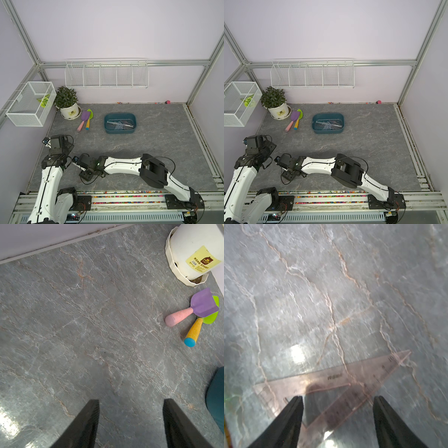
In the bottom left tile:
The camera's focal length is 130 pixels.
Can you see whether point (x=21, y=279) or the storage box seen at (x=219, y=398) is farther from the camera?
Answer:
storage box seen at (x=219, y=398)
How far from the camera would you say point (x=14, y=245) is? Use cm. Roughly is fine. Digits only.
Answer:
21
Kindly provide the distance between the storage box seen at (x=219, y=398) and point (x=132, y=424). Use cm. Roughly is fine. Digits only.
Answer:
22
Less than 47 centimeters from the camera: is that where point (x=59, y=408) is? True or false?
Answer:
true
